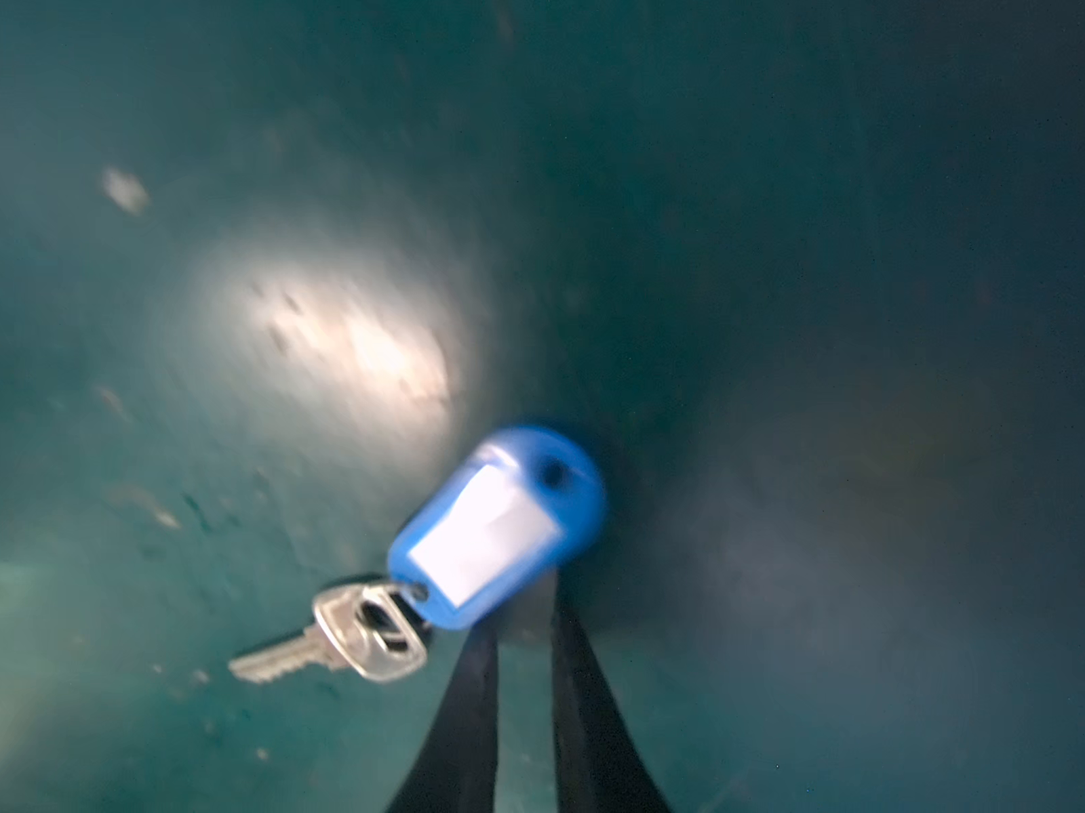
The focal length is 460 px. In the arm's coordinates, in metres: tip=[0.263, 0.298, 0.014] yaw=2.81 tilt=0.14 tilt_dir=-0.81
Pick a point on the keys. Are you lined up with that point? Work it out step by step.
Keys: pixel (487, 539)
Going straight down, the gripper lands at: (512, 623)
Gap right in the image ≈ -0.003 m
Gap up in the image ≈ 0.028 m
Image right, in the arm's axes = (cos(yaw), sin(yaw)) = (cos(2.81), sin(2.81)) = (-0.946, 0.326)
Image up, in the arm's axes = (-sin(yaw), cos(yaw)) = (-0.326, -0.946)
Move = gap right × image right + gap up × image up = -0.003 × (-0.946, 0.326) + 0.028 × (-0.326, -0.946) = (-0.006, -0.027) m
Goal = tip + move = (0.263, 0.298) + (-0.006, -0.027) = (0.257, 0.271) m
Length of the move = √((-0.006)² + (-0.027)²) = 0.028 m
Lined up (within 0.02 m)? 0.028 ≥ 0.02, so no
